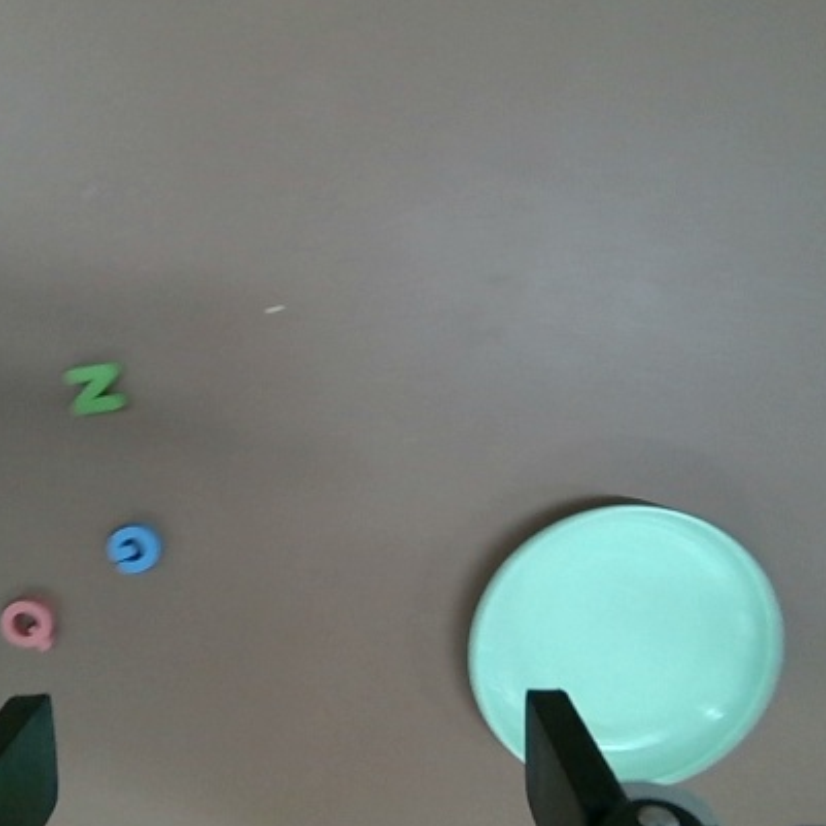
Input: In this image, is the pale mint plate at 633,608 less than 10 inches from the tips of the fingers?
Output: No.
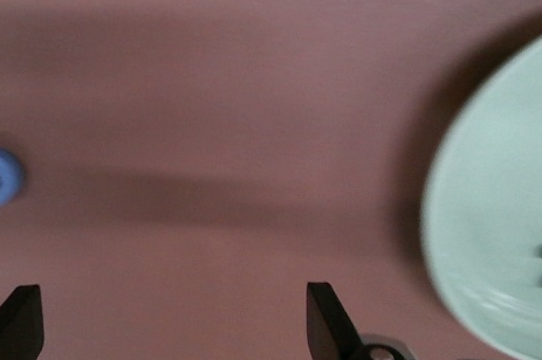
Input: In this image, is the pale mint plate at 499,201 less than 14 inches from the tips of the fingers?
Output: Yes.
